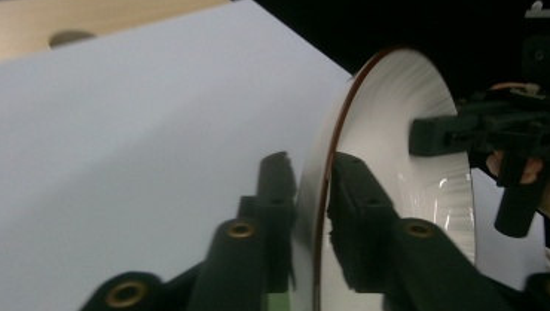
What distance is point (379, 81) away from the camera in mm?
168

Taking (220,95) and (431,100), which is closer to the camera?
(431,100)

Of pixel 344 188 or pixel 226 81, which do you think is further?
pixel 226 81

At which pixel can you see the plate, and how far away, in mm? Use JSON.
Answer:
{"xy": [409, 115], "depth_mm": 192}

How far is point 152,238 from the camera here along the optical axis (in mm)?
214

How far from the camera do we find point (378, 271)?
0.240ft

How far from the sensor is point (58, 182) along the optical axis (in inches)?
8.35

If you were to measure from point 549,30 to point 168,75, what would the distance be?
0.304 m

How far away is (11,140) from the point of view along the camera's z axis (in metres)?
0.217

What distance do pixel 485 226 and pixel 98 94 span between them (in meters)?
0.412

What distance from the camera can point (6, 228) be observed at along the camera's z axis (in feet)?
0.607

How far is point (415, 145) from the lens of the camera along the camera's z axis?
7.60 inches

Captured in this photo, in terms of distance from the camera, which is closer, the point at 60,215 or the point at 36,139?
the point at 60,215

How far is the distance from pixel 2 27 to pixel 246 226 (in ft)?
1.189

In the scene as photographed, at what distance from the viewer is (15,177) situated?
0.668 ft

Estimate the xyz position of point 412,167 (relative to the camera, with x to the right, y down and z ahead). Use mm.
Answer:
(85, 7, 198)

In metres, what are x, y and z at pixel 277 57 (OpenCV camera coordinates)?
(0.003, -0.124, 0.408)
